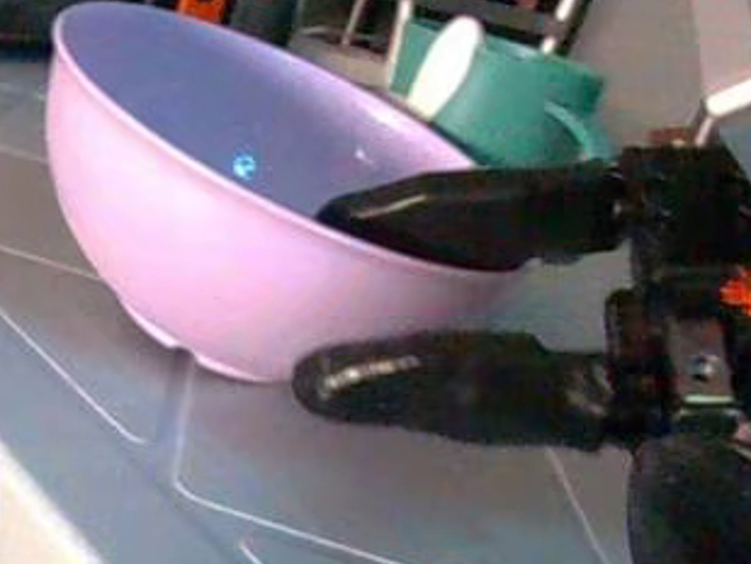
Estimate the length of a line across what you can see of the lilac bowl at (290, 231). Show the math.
Actual size ≈ 11.3 cm
Opposite edges: (48, 113), (465, 317)
Size in pixels = √((465 − 48)² + (317 − 113)²) = 464 px
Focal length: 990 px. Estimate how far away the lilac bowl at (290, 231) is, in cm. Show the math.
Depth = focal length × actual size ÷ size in pixels = 990 × 11.3 ÷ 464 = 24.1 cm
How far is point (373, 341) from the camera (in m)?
0.229
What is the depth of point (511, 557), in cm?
22.1
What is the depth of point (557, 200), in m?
0.239
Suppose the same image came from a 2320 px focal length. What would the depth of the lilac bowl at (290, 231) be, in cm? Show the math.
Depth = focal length × actual size ÷ size in pixels = 2320 × 11.3 ÷ 464 = 56.5 cm
